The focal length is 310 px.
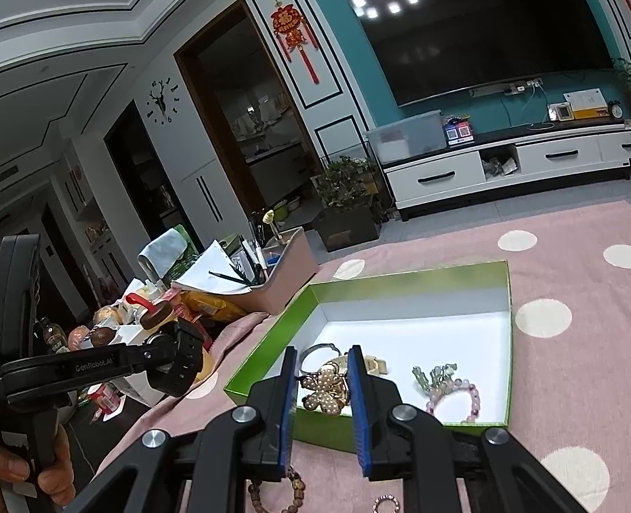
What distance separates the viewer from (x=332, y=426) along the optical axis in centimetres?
22.5

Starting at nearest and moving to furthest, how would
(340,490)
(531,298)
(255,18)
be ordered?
(340,490) → (531,298) → (255,18)

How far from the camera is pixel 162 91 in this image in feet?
8.112

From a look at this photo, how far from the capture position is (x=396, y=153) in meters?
1.739

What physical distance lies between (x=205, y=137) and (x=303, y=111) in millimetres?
1037

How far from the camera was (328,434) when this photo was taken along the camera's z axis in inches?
9.34

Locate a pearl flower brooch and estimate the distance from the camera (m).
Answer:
[324,392], 0.113 m

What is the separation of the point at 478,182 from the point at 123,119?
3.796 meters

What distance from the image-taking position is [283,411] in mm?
77

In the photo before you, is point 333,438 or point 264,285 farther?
point 264,285

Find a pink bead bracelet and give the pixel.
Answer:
(454, 396)

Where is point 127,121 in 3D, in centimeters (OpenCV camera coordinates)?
(-234.7, -172.0, 303.5)

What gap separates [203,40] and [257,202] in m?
1.746

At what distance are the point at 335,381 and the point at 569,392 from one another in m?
0.240

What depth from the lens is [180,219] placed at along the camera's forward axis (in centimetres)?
405.1

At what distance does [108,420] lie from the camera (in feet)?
1.456

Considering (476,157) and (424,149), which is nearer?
(476,157)

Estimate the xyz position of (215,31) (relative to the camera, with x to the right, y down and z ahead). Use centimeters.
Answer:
(-91.2, -205.5, 210.4)

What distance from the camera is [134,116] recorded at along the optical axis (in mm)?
2844
